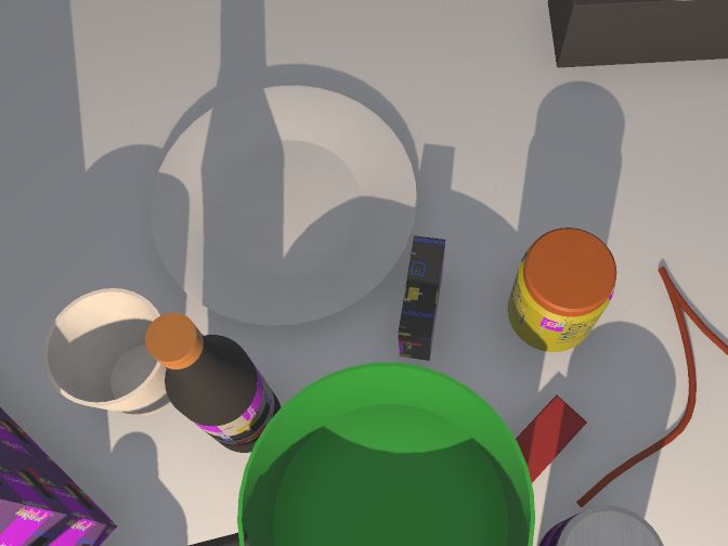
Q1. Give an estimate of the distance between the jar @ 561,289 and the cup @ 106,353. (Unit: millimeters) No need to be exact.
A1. Straight-line distance, the jar @ 561,289 to the cup @ 106,353: 379 millimetres.

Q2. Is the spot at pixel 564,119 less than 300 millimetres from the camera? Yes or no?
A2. no

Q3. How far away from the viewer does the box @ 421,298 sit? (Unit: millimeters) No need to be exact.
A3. In camera coordinates, the box @ 421,298 has a depth of 654 millimetres.

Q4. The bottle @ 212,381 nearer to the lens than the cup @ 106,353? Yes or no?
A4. yes

